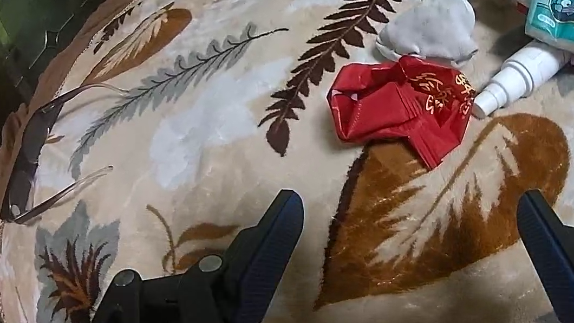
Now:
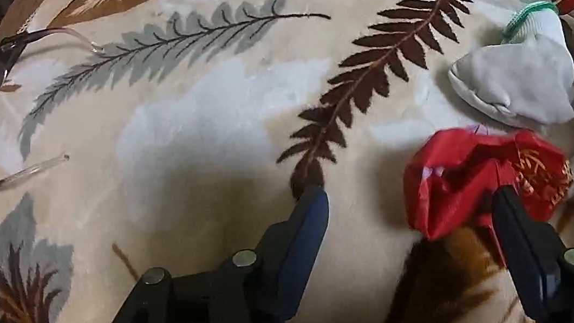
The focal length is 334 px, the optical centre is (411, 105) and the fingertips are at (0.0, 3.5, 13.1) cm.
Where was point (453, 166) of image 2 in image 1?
[359, 90]
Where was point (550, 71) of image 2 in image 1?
[446, 18]
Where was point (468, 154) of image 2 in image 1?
[368, 80]
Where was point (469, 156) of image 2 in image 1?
[370, 81]
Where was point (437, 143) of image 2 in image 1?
[342, 75]
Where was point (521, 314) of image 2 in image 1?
[449, 203]
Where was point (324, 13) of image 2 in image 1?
[284, 27]
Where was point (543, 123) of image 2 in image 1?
[451, 59]
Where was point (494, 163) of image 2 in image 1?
[392, 85]
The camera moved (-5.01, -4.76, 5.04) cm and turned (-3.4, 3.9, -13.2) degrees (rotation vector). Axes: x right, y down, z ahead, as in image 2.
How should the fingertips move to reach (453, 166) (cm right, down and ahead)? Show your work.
Match in image 1: (359, 90)
Lens distortion: small
Corrected for the turn = (359, 90) rotated by (3.4, -3.9, 13.2) degrees = (342, 56)
Parallax in x = 342 − 453 = -111 px
Pixels from centre = 342 − 411 = -69 px
Depth = (focal length × move right − pixels from centre × move ahead) ÷ parallax = (334 × (-5.01) − (-69) × 5.04) ÷ (-111) = (-1673.34 − (-347.76)) ÷ (-111) = -1325.58 ÷ (-111) = 11.9 cm
Right of the camera = (x − centre x) × depth ÷ focal length = (453 − 411) × 11.9 ÷ 334 = 1.5 cm
Down from the camera = (y − centre y) × depth ÷ focal length = (166 − 105) × 11.9 ÷ 334 = 2.2 cm
Offset = (right, down, depth) − fingertips = (1.5, 2.2, 11.9) − (0.0, 3.5, 13.1) = (1.5, -1.3, -1.2) cm
Between the fingers? maybe
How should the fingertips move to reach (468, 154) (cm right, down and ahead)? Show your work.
Match in image 1: (368, 80)
Lens distortion: small
Corrected for the turn = (368, 80) rotated by (3.4, -3.9, 13.2) degrees = (354, 48)
Parallax in x = 354 − 468 = -114 px
Pixels from centre = 354 − 411 = -57 px
Depth = (focal length × move right − pixels from centre × move ahead) ÷ parallax = (334 × (-5.01) − (-57) × 5.04) ÷ (-114) = (-1673.34 − (-287.28)) ÷ (-114) = -1386.06 ÷ (-114) = 12.2 cm
Right of the camera = (x − centre x) × depth ÷ focal length = (468 − 411) × 12.2 ÷ 334 = 2.1 cm
Down from the camera = (y − centre y) × depth ÷ focal length = (154 − 105) × 12.2 ÷ 334 = 1.8 cm
Offset = (right, down, depth) − fingertips = (2.1, 1.8, 12.2) − (0.0, 3.5, 13.1) = (2.1, -1.7, -0.9) cm
Between the fingers? no
